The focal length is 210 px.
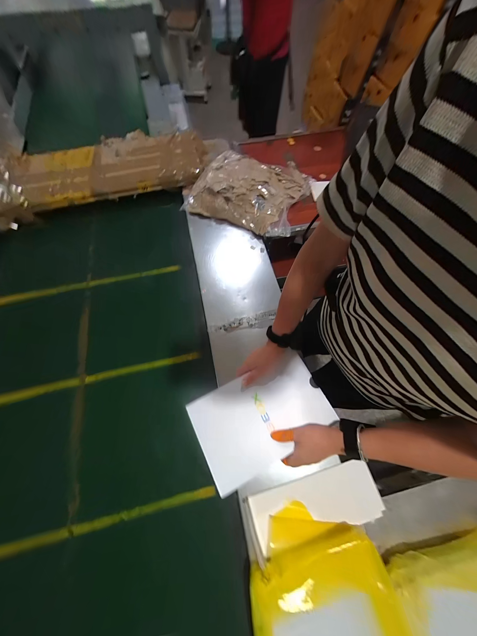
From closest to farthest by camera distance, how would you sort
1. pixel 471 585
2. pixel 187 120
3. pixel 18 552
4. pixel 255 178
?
pixel 471 585
pixel 18 552
pixel 255 178
pixel 187 120

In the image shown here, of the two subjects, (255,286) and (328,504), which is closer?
(328,504)

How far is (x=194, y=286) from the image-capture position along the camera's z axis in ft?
2.821

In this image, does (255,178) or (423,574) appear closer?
(423,574)

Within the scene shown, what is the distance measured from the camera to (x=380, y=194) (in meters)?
0.211

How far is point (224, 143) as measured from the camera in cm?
100.5

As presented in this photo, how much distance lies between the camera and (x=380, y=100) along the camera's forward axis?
3.427ft

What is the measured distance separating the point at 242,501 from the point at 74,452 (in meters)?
0.544

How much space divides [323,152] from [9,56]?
179.6 cm

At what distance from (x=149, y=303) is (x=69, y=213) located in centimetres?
57.3

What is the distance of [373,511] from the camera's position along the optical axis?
499mm

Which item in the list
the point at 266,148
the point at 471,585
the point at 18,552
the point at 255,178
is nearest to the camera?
the point at 471,585

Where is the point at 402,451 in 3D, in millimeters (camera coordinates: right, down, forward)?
(270, 220, 339)

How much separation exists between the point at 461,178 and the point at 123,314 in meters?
0.856

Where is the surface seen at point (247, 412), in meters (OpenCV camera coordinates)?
(0.023, 0.227, 0.495)

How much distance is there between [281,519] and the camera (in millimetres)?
476

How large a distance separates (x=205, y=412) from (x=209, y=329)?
265 mm

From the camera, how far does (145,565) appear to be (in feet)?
1.576

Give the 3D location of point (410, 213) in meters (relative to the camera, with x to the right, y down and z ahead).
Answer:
(0.162, -0.098, 0.194)

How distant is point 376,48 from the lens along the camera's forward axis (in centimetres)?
100.5

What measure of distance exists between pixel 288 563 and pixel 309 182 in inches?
46.60

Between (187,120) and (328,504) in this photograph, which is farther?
(187,120)

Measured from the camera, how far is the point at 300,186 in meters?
0.866
